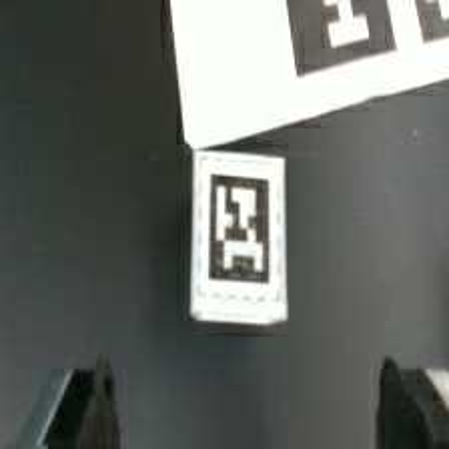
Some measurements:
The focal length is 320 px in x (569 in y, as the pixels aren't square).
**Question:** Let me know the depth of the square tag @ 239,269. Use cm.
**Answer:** 10.2

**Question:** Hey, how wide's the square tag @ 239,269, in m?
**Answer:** 0.029

